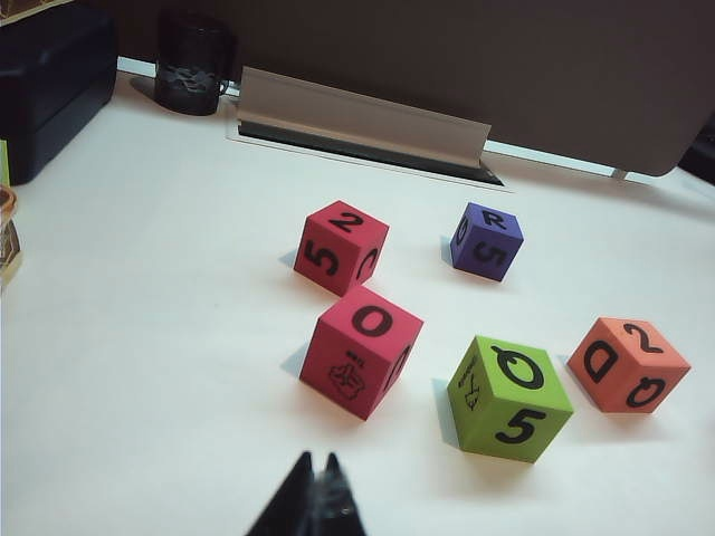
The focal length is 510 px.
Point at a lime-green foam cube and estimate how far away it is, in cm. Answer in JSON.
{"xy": [509, 402], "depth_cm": 28.4}
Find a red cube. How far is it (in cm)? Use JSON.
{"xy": [343, 239], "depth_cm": 37.7}
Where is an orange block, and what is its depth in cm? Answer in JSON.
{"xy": [627, 365], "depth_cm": 36.1}
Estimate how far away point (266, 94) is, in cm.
66.9
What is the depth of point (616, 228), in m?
0.719
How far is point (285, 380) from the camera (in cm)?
31.4
